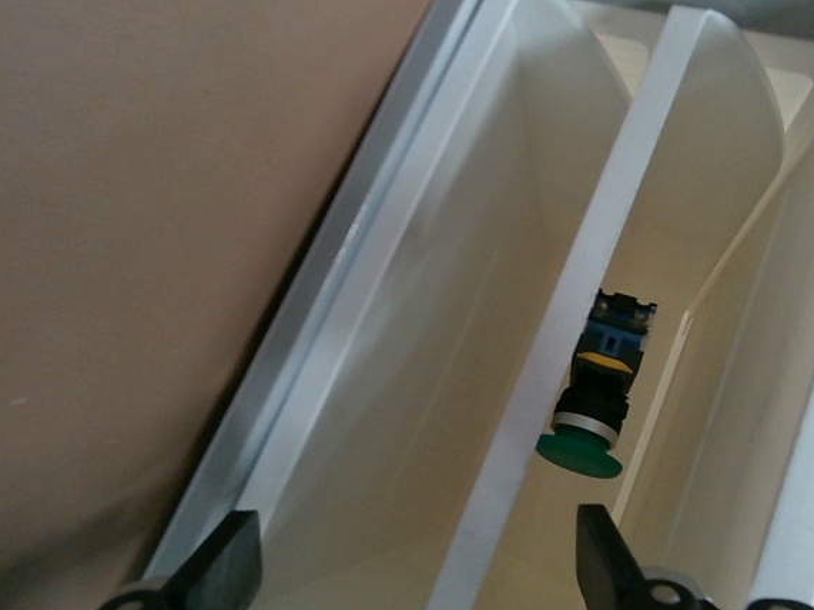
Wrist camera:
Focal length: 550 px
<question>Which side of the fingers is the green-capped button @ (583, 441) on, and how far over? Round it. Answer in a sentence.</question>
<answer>In the left-right direction, the green-capped button @ (583, 441) is displaced from the claw by 6 cm right.</answer>
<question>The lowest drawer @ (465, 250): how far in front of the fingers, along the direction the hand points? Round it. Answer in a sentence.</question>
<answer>For the fingertips to be even with the lowest drawer @ (465, 250), the arm must advance 9 cm.</answer>
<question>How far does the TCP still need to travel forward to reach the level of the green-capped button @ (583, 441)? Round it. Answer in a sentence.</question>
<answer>Along where the gripper points, the separation between its tips and the green-capped button @ (583, 441) is 7 cm.</answer>
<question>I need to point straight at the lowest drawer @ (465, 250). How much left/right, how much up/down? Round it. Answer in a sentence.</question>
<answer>Getting the TCP in line with the lowest drawer @ (465, 250) takes 1 cm right and 8 cm up.</answer>
